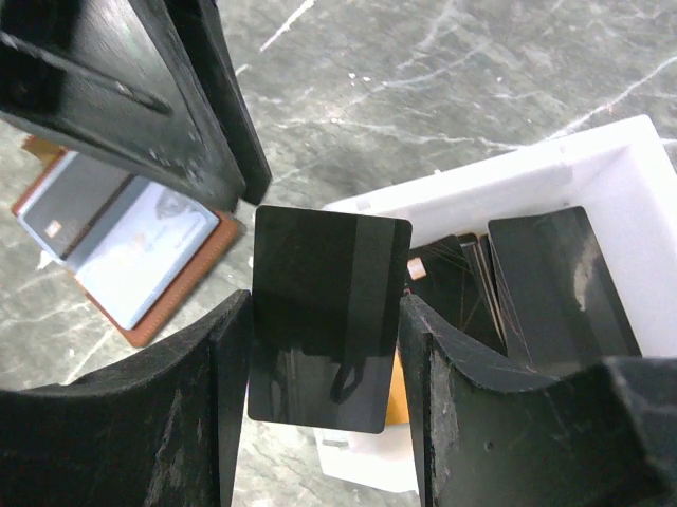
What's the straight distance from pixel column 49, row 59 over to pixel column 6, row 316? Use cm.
about 25.5 centimetres
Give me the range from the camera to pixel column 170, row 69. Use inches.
about 4.9 inches
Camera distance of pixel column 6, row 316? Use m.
about 0.297 metres
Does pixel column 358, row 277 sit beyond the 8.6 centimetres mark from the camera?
yes
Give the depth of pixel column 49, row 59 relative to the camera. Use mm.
about 123 millimetres
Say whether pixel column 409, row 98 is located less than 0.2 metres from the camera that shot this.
no
